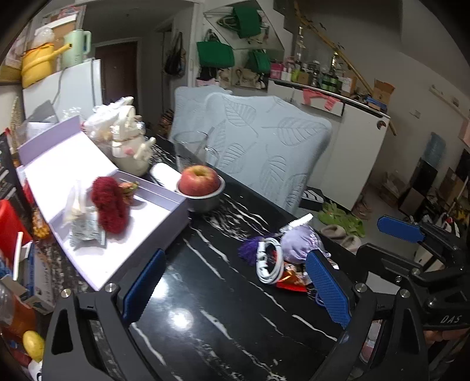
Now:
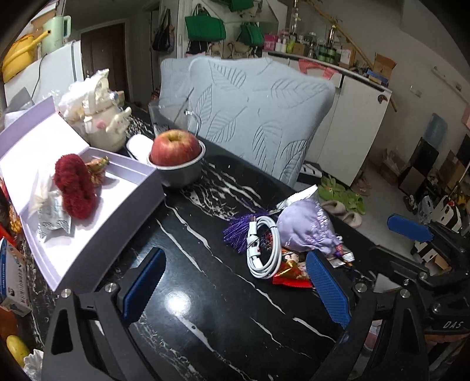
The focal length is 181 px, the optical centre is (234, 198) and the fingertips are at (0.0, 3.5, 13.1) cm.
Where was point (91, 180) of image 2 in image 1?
[123, 201]
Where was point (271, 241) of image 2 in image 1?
[275, 256]
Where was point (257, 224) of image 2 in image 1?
[265, 244]
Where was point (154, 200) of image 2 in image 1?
[182, 223]
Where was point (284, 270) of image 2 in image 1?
[285, 277]
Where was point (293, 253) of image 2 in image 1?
[292, 265]
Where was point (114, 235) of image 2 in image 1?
[150, 249]
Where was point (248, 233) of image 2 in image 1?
[258, 250]
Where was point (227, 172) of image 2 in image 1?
[240, 201]
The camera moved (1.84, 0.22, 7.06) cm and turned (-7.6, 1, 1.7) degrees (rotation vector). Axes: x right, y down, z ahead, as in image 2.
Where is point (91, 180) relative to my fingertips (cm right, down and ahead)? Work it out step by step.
Match in image 1: (123, 201)
Lens distortion: too large to triangulate
Depth ≈ 23.1 cm
Right of the camera ≈ -23.8 cm
Down from the camera ≈ -2.9 cm
From the fingertips = (right, down, depth) - fingertips = (-23.8, -2.9, 23.1) - (0.0, 3.5, 13.1) = (-23.8, -6.4, 10.0) cm
Between the fingers? no
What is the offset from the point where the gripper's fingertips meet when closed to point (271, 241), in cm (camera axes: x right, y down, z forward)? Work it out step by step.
Match in image 1: (275, 256)
Lens distortion: too large to triangulate
Depth ≈ 21.7 cm
Right of the camera ≈ 4.6 cm
Down from the camera ≈ 5.3 cm
From the fingertips = (right, down, depth) - fingertips = (4.6, 5.3, 21.7) - (0.0, 3.5, 13.1) = (4.6, 1.8, 8.6) cm
Between the fingers? no
